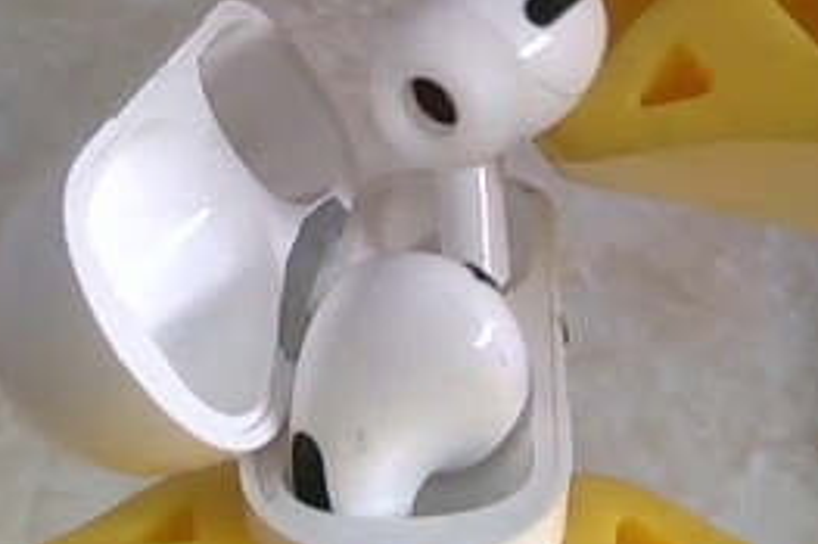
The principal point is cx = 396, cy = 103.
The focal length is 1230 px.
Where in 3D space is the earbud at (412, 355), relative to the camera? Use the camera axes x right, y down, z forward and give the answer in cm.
(0.1, 1.6, 7.8)
